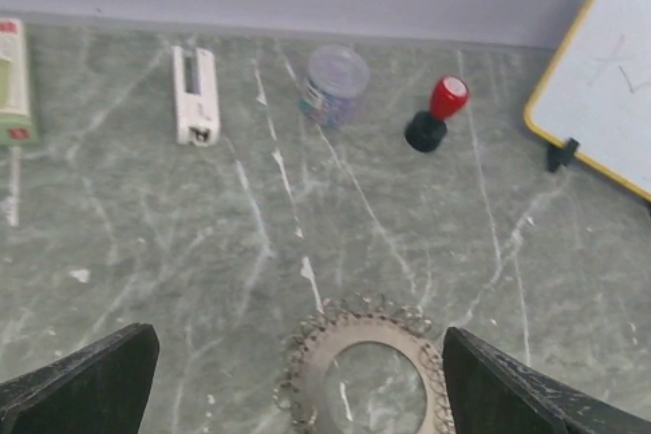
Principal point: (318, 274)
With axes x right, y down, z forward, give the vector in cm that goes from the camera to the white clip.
(-11.0, -16.0, 46.8)

